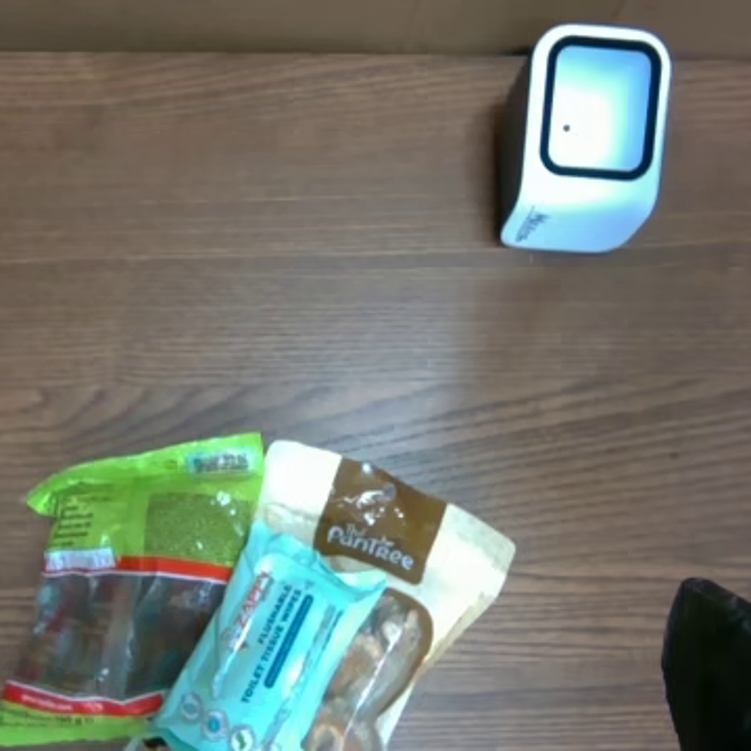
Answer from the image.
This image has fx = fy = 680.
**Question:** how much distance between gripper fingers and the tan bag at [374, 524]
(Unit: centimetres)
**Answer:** 32.2 cm in a straight line.

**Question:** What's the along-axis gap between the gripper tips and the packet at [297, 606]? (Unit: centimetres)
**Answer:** That'd be 19.7 cm.

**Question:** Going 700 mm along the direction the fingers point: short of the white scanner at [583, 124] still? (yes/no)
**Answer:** No.

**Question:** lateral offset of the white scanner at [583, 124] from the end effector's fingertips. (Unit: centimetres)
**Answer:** Just about 17.7 cm right.

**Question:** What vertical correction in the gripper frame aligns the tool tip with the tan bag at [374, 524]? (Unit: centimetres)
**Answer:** Go 18.7 cm down.

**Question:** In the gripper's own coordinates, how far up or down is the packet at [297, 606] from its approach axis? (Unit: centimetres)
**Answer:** Go 19.3 cm down.

